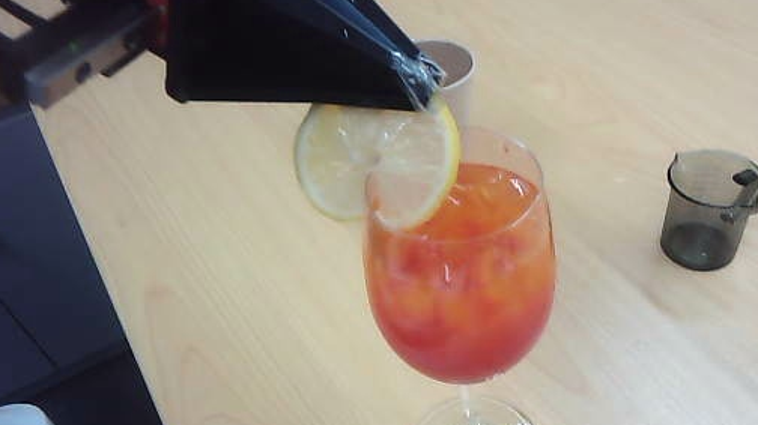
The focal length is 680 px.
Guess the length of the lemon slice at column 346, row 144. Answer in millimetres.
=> 59
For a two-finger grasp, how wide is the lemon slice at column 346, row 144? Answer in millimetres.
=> 39
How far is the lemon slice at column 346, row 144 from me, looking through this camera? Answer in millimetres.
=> 244
